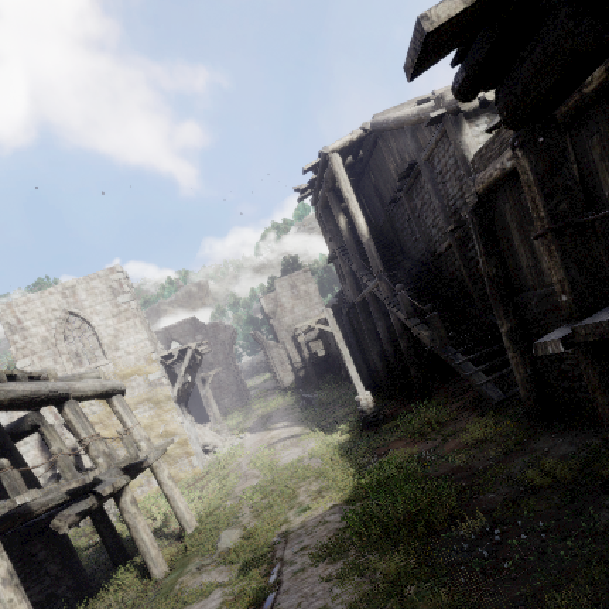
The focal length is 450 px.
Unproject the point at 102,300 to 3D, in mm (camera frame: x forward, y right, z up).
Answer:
(22882, -10060, 132)

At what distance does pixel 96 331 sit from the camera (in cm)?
2246

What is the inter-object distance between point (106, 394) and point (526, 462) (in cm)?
1040

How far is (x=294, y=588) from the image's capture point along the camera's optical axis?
6029mm

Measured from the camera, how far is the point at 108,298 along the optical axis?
2293 centimetres

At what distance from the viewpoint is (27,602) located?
599cm

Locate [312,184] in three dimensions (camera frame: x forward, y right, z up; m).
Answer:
(21.28, 0.40, 5.37)

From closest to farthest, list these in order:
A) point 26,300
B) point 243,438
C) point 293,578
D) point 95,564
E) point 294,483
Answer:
point 293,578 < point 294,483 < point 95,564 < point 26,300 < point 243,438

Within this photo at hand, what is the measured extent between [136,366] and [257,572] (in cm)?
1703

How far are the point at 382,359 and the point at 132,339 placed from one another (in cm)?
1242

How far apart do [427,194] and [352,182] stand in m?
7.19

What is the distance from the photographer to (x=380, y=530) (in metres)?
6.45

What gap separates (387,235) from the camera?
2162 cm

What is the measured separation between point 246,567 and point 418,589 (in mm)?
3945

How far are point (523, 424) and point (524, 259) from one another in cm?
341

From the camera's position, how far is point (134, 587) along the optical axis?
9.39 metres

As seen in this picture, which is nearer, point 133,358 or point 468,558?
point 468,558

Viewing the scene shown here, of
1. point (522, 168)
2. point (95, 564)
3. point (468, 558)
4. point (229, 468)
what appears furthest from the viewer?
point (229, 468)

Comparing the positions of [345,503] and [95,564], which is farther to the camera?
[95,564]

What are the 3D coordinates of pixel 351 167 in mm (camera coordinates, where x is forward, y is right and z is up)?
(21642, 2170, 6223)

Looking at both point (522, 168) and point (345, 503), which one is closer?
point (522, 168)

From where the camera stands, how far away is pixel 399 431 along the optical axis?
1368 cm

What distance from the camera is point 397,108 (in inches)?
740
